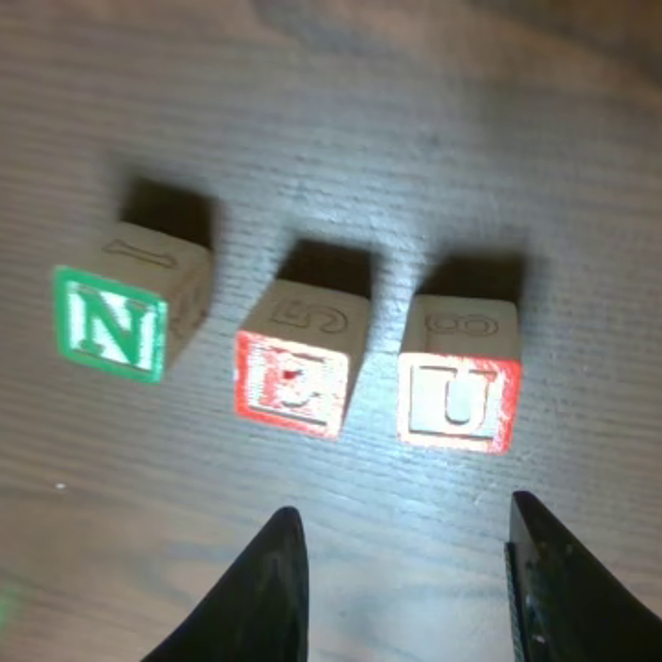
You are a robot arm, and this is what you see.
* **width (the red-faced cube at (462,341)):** 0.029 m.
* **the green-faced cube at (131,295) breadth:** 0.039 m.
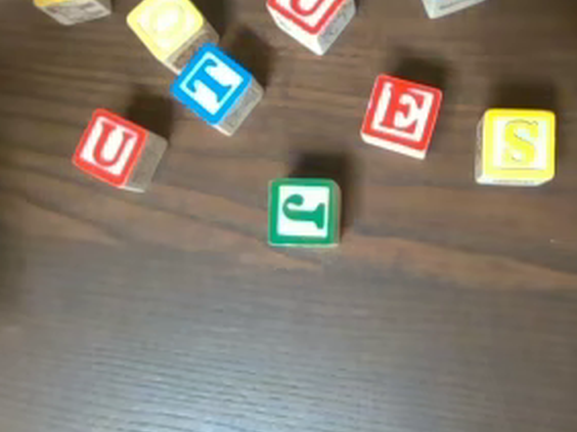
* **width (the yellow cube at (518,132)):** 0.031 m.
